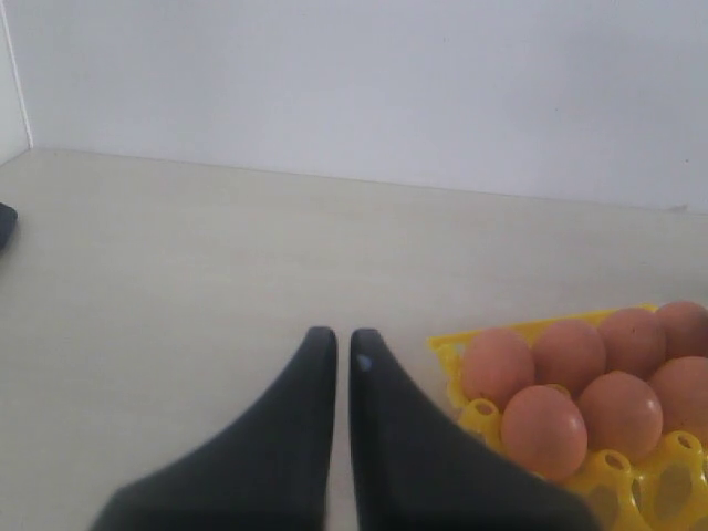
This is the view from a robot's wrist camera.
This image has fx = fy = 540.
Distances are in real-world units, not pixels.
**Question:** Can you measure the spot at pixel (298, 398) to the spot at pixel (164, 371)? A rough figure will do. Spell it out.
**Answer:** thirteen inches

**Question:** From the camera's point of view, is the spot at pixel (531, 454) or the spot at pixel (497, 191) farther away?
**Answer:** the spot at pixel (497, 191)

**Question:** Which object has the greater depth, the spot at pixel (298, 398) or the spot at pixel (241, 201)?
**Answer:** the spot at pixel (241, 201)

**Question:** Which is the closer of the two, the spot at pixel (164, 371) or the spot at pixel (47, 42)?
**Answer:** the spot at pixel (164, 371)

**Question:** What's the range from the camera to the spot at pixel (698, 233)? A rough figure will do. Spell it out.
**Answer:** twenty-five inches

